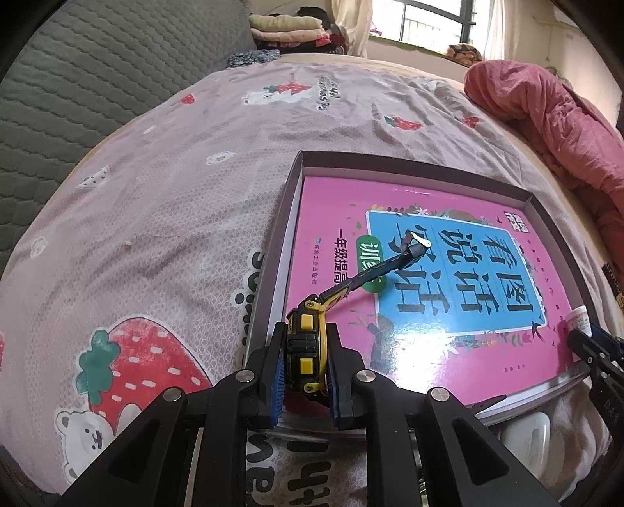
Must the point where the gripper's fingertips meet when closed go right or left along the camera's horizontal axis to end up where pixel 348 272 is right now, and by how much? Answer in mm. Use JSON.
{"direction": "right", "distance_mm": 28}

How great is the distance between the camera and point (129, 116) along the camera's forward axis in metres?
0.412

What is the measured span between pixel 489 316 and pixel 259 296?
0.523ft

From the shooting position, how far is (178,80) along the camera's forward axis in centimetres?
55.4

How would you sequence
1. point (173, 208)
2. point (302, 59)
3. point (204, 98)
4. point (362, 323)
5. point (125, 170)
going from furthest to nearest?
point (302, 59)
point (204, 98)
point (125, 170)
point (173, 208)
point (362, 323)

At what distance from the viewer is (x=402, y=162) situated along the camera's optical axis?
0.212 metres

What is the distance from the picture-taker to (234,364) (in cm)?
12.7

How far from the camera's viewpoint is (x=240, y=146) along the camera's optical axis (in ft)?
0.892

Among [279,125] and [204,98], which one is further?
[204,98]

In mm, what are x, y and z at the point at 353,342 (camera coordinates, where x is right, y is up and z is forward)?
(26, -44, 134)

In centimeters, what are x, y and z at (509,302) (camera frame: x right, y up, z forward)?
(16.2, -2.8, 14.3)

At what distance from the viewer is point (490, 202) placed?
21.8 centimetres

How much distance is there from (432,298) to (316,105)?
0.389 m

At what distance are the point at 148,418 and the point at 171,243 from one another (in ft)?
0.507

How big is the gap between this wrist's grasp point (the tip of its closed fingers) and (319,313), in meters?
0.030

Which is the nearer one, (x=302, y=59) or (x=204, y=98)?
(x=204, y=98)

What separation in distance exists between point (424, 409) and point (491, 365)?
4.06 inches

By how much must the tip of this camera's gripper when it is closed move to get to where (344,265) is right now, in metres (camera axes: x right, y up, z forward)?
(0.025, 0.036, 0.036)

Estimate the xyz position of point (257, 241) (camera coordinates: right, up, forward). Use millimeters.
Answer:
(-39, 19, 182)

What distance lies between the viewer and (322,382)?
8.7 centimetres

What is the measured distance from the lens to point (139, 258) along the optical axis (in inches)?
6.48

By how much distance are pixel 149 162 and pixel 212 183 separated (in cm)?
13.6

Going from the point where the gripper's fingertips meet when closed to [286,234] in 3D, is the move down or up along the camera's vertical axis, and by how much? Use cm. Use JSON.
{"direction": "up", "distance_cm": 5.8}

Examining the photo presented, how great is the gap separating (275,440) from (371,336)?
82mm

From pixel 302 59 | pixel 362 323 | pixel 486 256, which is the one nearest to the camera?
pixel 362 323

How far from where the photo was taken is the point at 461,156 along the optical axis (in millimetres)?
298

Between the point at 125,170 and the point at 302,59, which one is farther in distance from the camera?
the point at 302,59
